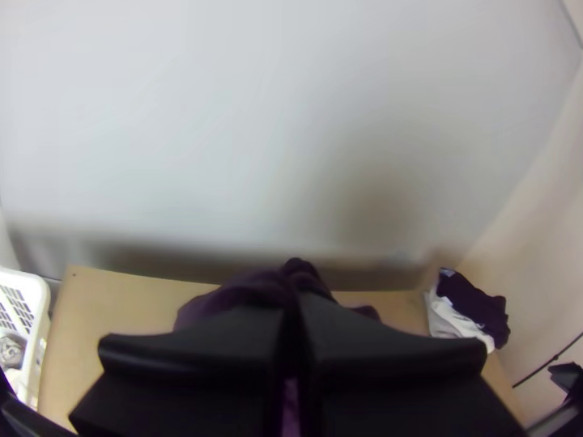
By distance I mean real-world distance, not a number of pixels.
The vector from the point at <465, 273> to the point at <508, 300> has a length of 358 mm.
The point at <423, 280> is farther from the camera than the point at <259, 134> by 551 mm.
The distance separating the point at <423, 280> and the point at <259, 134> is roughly 989 mm.
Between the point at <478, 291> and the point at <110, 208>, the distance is 1097 mm.
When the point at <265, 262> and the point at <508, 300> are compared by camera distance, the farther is the point at <508, 300>.
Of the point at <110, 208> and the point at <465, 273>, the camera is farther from the point at <465, 273>.
